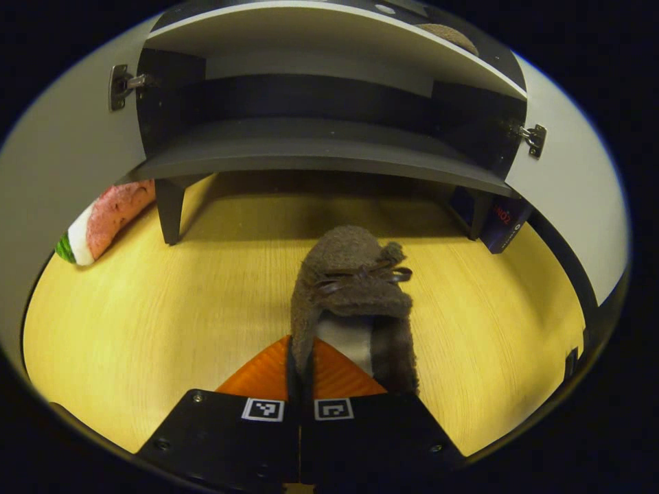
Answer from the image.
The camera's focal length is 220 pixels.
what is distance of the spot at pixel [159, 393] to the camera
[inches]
3.7
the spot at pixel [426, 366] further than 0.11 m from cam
Yep.
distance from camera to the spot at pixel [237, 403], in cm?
5.5
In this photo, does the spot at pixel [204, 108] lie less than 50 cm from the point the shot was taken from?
Yep.
